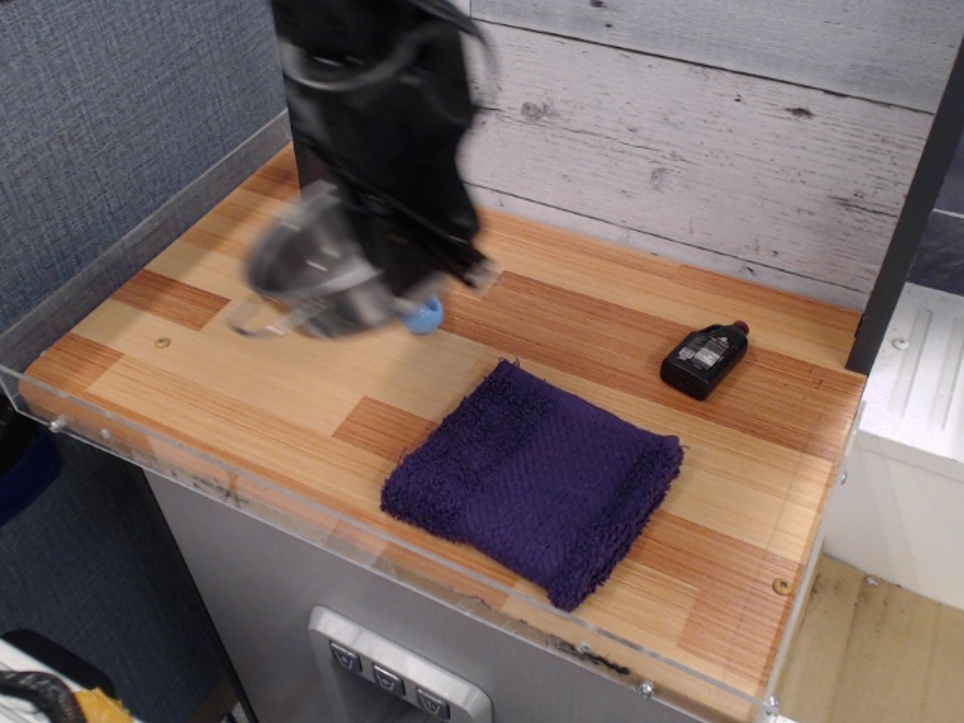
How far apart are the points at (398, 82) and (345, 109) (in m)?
0.019
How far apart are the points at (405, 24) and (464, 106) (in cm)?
4.1
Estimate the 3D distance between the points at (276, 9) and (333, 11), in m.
0.020
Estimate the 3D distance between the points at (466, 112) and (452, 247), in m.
0.046
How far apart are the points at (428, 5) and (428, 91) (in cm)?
2.6
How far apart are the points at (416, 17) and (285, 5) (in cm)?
4.2
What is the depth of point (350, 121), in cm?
27.9
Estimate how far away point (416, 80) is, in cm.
28.5
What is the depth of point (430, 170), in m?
0.302
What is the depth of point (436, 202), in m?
0.295
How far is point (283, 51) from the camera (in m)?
0.273
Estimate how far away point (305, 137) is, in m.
0.349
